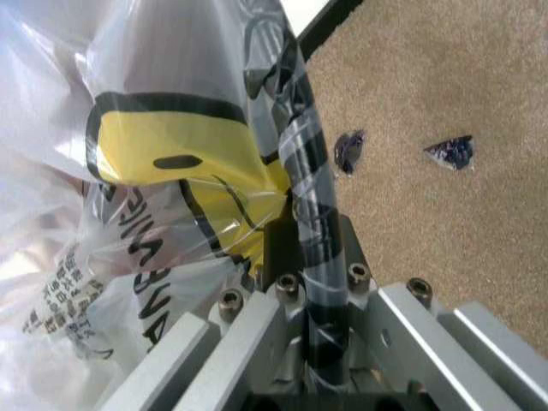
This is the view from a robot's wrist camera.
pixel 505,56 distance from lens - 39.3 centimeters
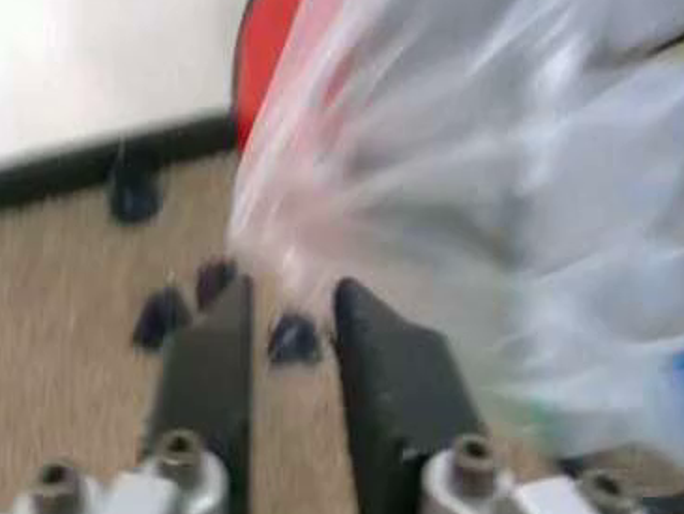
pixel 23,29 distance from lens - 43.7 centimeters
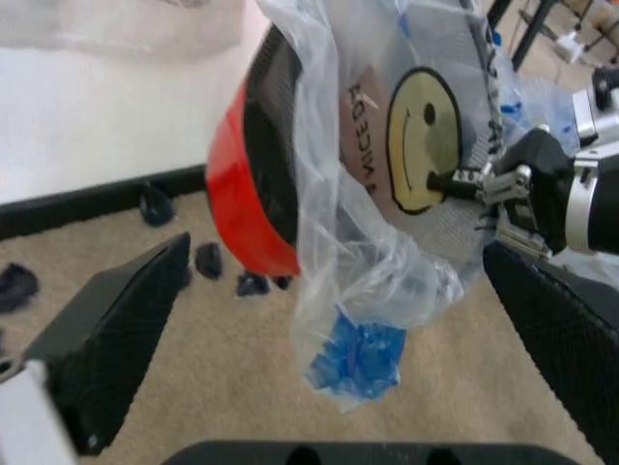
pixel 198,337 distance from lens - 48.9 centimeters
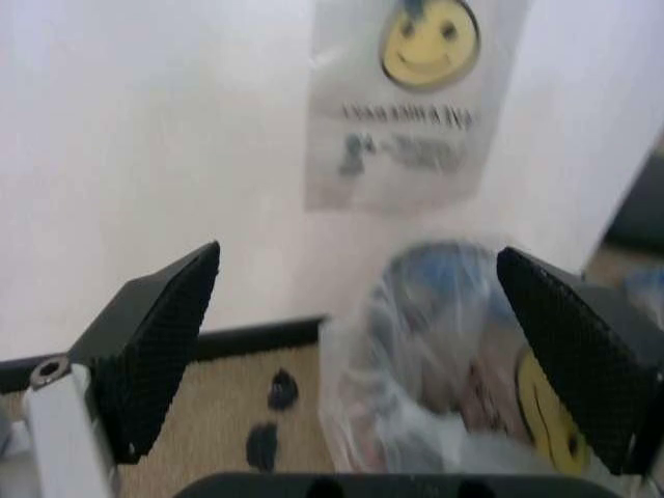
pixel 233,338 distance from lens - 58.4 centimeters
